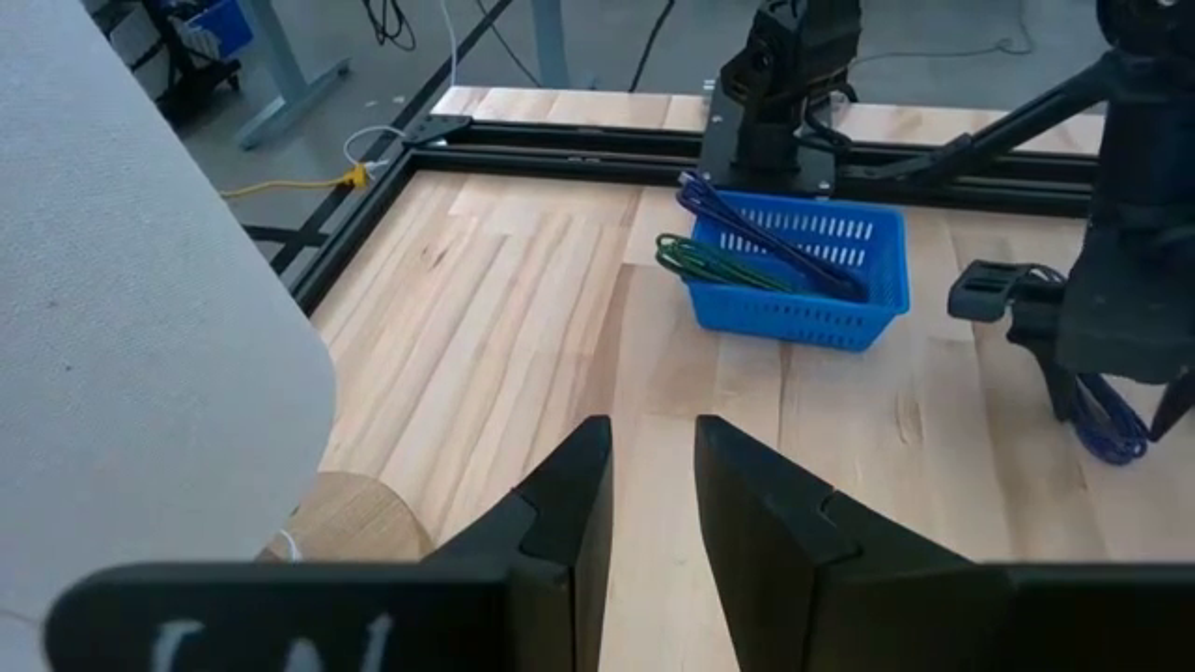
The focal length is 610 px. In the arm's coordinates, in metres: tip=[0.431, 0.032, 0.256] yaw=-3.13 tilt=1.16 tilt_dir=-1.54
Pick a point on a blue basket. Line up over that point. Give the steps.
Blue basket: pixel (848, 232)
Going straight down, the gripper lands: below the picture
Gap right in the picture ≈ 0.176 m
Gap up in the picture ≈ 0.341 m
Picture right, in the arm's axes = (cos(yaw), sin(yaw)) = (cos(-3.13), sin(-3.13)) = (-1.000, -0.012)
Picture up, in the arm's axes = (-sin(yaw), cos(yaw)) = (0.012, -1.000)
Move = gap right * picture right + gap up * picture up = 0.176 * (-1.000, -0.012) + 0.341 * (0.012, -1.000) = (-0.172, -0.343) m
Target = tip + move = (0.431, 0.032) + (-0.172, -0.343) = (0.259, -0.311) m
Distance to move = sqrt((-0.172)^2 + (-0.343)^2) = 0.384 m
Already lined up (within 0.02 m)? 0.384 >= 0.02, so no
